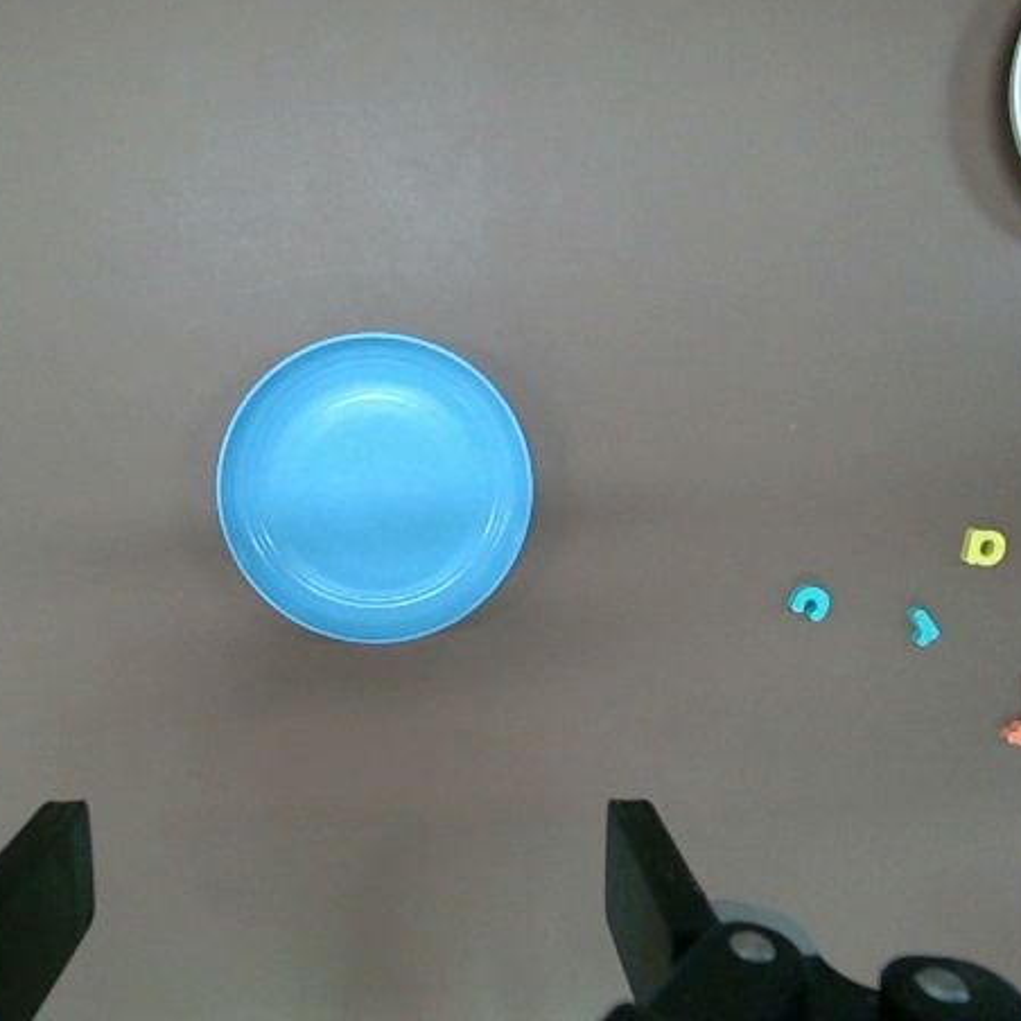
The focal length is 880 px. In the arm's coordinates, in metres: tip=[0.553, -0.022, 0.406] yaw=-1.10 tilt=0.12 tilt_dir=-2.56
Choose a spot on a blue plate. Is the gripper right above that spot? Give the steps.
Blue plate: pixel (378, 489)
Going straight down, the gripper lands at: (382, 457)
Error right in the image ~ -0.004 m
Error up in the image ~ -0.021 m
Image right, in the arm's axes = (cos(yaw), sin(yaw)) = (cos(-1.10), sin(-1.10)) = (0.454, -0.891)
Image up, in the arm's axes = (-sin(yaw), cos(yaw)) = (0.891, 0.454)
Move = error right * image right + error up * image up = -0.004 * (0.454, -0.891) + (-0.021) * (0.891, 0.454) = (-0.021, -0.006) m
New position = tip + move = (0.553, -0.022) + (-0.021, -0.006) = (0.532, -0.028) m
Distance to move = sqrt((-0.021)**2 + (-0.006)**2) = 0.022 m
Lined up (within 0.02 m)? 0.022 >= 0.02, so no
